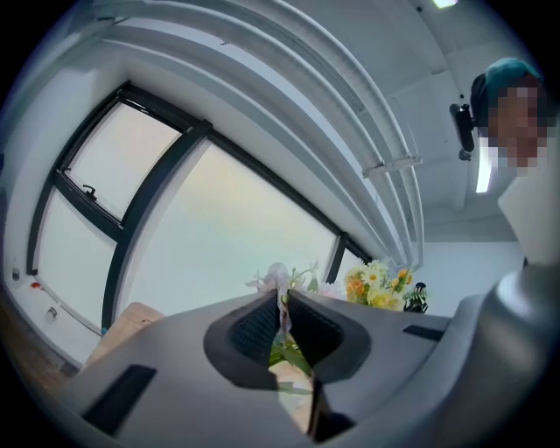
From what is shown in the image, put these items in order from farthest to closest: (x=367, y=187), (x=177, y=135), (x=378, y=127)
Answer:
(x=367, y=187)
(x=177, y=135)
(x=378, y=127)

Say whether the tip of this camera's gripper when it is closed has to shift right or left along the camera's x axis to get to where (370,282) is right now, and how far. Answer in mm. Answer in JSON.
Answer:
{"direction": "right", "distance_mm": 170}

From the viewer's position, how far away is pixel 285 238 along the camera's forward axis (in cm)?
109.6

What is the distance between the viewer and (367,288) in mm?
219

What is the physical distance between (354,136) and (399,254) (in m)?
2.100

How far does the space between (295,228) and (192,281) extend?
0.879 m

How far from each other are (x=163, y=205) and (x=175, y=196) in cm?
9.4

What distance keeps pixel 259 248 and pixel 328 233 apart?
809 millimetres

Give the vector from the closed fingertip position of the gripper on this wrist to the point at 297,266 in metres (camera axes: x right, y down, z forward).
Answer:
(0.136, 0.322, 1.031)

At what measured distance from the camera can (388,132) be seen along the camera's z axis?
520 millimetres

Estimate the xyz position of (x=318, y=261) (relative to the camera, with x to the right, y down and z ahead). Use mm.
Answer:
(389, 377, 1294)

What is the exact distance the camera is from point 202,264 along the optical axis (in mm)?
749

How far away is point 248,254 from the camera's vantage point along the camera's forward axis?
91.7 cm

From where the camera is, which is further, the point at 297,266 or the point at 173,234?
the point at 297,266

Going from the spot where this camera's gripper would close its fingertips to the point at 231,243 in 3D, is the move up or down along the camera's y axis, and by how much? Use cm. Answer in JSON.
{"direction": "down", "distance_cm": 7.8}

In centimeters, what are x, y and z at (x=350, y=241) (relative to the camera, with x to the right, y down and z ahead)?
(84.9, 20.3, 149.6)

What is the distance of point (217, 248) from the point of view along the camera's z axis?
809mm

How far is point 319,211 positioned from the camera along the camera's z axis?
1.244 meters

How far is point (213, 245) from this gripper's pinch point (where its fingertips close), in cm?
82.4

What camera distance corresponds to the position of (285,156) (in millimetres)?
782

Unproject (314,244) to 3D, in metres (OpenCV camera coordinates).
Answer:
(0.333, 0.199, 1.272)

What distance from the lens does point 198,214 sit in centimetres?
76.0

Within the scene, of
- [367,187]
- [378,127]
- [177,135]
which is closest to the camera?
[378,127]

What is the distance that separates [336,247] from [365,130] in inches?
44.81

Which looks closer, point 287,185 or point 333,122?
point 333,122

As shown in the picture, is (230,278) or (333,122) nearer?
(333,122)

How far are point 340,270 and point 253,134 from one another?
1.601 m
